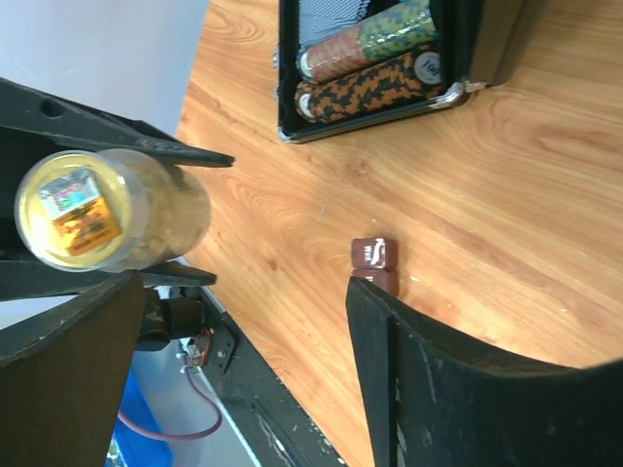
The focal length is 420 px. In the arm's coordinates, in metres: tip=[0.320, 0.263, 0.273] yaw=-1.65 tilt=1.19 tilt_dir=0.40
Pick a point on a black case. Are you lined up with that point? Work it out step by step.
Black case: at (486, 25)
Going straight down, the gripper lands at: (517, 272)
Error right in the picture ≈ 0.011 m (measured parallel to the ground, though from here the point appears left of the landing spot)
Error up in the picture ≈ 0.169 m
Picture right, in the arm's axes = (cos(yaw), sin(yaw)) = (cos(-1.65), sin(-1.65)) = (-0.079, -0.997)
Picture up, in the arm's axes = (-sin(yaw), cos(yaw)) = (0.997, -0.079)
Move = error right × picture right + error up × picture up = 0.011 × (-0.079, -0.997) + 0.169 × (0.997, -0.079) = (0.168, -0.024) m
Target = tip + move = (0.320, 0.263) + (0.168, -0.024) = (0.488, 0.239) m
Length of the move = √(0.168² + (-0.024)²) = 0.170 m
Lined up (within 0.02 m)? 0.170 ≥ 0.02, so no
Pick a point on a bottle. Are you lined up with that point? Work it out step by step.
Bottle: at (113, 208)
Going straight down, the gripper lands at: (517, 272)
Error right in the picture ≈ -0.015 m
Error up in the picture ≈ 0.025 m
Picture right, in the arm's axes = (cos(yaw), sin(yaw)) = (cos(-1.65), sin(-1.65)) = (-0.079, -0.997)
Picture up, in the arm's axes = (-sin(yaw), cos(yaw)) = (0.997, -0.079)
Move = error right × picture right + error up × picture up = -0.015 × (-0.079, -0.997) + 0.025 × (0.997, -0.079) = (0.026, 0.013) m
Target = tip + move = (0.320, 0.263) + (0.026, 0.013) = (0.346, 0.276) m
Length of the move = √(0.026² + 0.013²) = 0.029 m
Lined up (within 0.02 m)? 0.029 ≥ 0.02, so no
